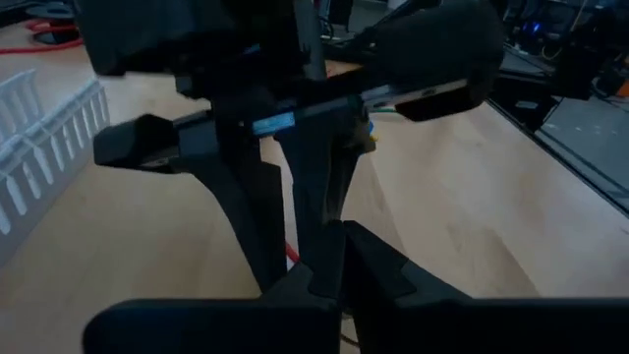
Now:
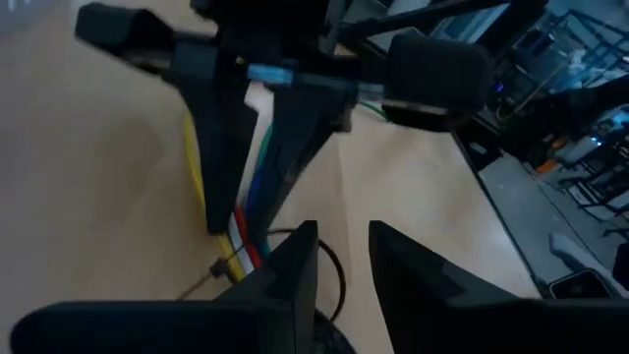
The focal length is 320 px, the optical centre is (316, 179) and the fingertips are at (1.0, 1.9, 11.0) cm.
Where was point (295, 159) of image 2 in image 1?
[325, 196]
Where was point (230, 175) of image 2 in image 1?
[269, 237]
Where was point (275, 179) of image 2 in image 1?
[315, 225]
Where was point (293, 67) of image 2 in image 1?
[292, 107]
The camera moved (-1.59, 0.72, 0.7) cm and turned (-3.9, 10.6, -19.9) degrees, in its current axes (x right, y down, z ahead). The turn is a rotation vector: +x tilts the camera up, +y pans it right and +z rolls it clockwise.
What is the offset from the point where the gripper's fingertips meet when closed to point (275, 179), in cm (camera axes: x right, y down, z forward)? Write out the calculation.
Same point in image 1: (315, 225)
Lens distortion: small
Corrected for the turn = (315, 225) rotated by (3.9, -10.6, 19.9) degrees = (244, 191)
Shift in x = 244 - 275 = -31 px
Pixels from centre = 244 - 316 = -72 px
Depth = (focal length · move right - pixels from centre · move ahead) / shift = (320 · (-1.59) - (-72) · 0.7) / (-31) = (-508.8 - (-50.4)) / (-31) = -458.4 / (-31) = 14.8 cm
Right of the camera = (x - centre x) · depth / focal length = (275 - 316) · 14.8 / 320 = -1.9 cm
Down from the camera = (y - centre y) · depth / focal length = (179 - 179) · 14.8 / 320 = 0.0 cm
Offset = (right, down, depth) - fingertips = (-1.9, 0.0, 14.8) - (1.0, 1.9, 11.0) = (-2.9, -1.9, 3.8) cm
Between the fingers? no
